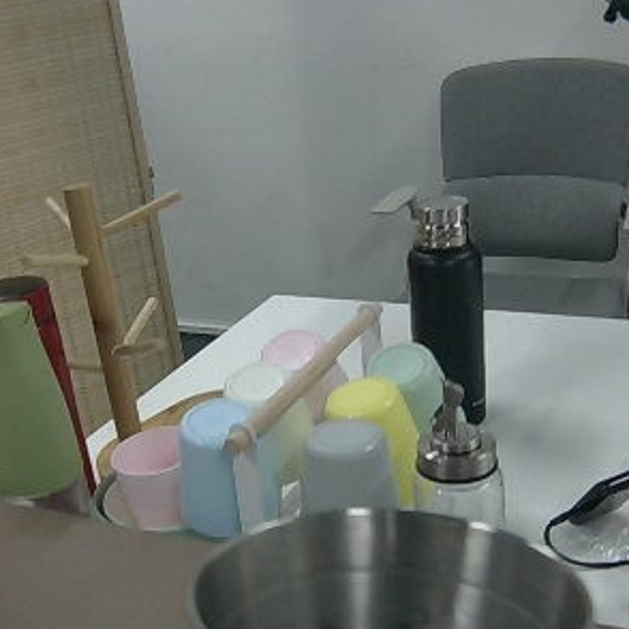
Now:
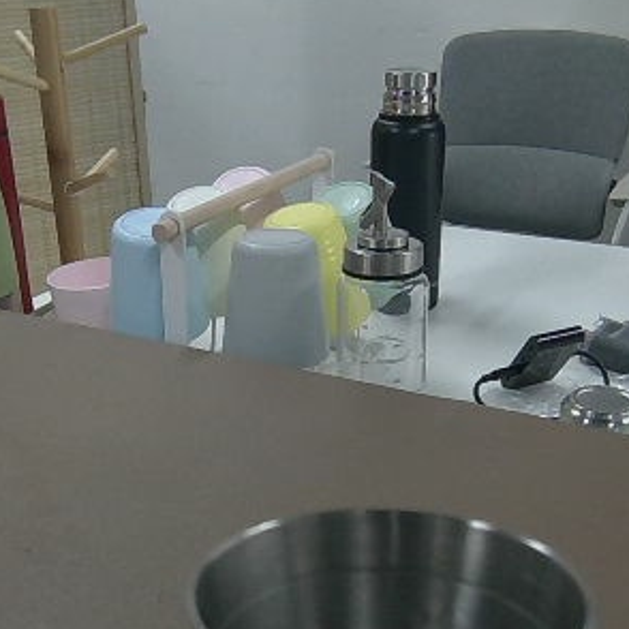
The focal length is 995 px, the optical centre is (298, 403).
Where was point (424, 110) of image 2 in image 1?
[459, 242]
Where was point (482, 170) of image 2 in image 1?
[490, 202]
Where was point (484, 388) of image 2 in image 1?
[555, 530]
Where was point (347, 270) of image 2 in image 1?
[422, 471]
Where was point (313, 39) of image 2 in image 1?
[307, 82]
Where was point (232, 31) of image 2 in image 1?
[225, 79]
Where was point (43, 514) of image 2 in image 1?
out of view
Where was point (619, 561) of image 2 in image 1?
out of view
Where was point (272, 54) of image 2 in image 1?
[268, 99]
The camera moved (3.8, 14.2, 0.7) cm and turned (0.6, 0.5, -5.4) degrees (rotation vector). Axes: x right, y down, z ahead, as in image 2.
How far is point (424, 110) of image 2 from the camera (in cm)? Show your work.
In image 1: (459, 242)
Lens distortion: small
Without the rotation = (459, 242) rotated by (-0.6, -0.5, 5.4) degrees = (464, 268)
Parallax in y = 268 - 110 = 158 px
Pixels from centre = 268 - 403 = -135 px
Depth = (focal length × move down - pixels from centre × move ahead) / parallax = (995 × 14.2 - (-135) × 0.7) / 158 = (14129 - (-94.5)) / 158 = 14223.5 / 158 = 90.0 cm
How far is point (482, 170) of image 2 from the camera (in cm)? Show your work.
In image 1: (490, 202)
Lens distortion: small
Without the rotation = (490, 202) rotated by (-0.6, -0.5, 5.4) degrees = (498, 232)
Parallax in y = 232 - 170 = 62 px
Pixels from centre = 232 - 403 = -171 px
Depth = (focal length × move down - pixels from centre × move ahead) / parallax = (995 × 14.2 - (-171) × 0.7) / 62 = (14129 - (-119.7)) / 62 = 14248.7 / 62 = 229.8 cm
